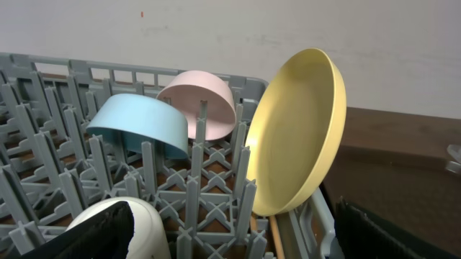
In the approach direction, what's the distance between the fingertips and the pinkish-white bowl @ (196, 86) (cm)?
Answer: 24cm
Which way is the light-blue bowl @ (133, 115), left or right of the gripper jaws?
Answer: left
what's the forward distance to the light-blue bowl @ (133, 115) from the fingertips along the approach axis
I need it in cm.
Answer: 15cm
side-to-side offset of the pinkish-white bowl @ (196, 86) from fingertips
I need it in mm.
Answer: 49mm left
